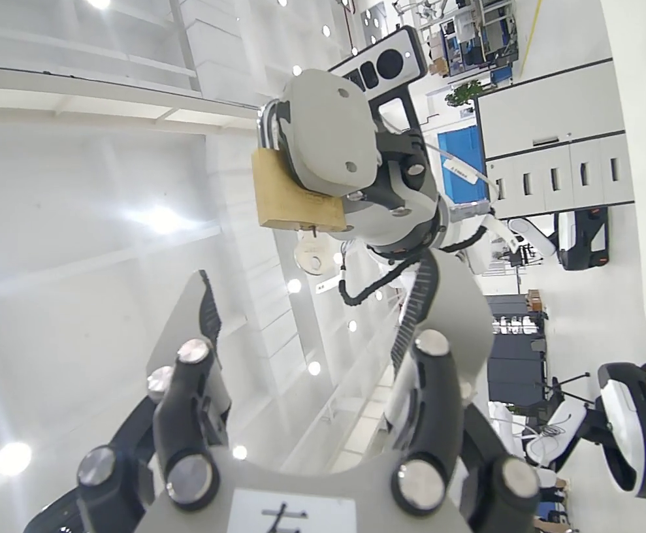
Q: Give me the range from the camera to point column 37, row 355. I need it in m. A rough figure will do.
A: 2.1
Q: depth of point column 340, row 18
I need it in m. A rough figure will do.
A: 5.8
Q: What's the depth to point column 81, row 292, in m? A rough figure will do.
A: 2.3
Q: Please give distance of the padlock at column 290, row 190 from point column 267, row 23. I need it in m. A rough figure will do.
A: 5.5
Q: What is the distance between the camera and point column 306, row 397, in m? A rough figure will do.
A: 4.5
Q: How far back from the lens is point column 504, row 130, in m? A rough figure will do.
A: 1.7
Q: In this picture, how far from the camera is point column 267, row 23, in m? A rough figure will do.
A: 4.3
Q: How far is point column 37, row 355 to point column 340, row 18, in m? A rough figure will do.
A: 7.0
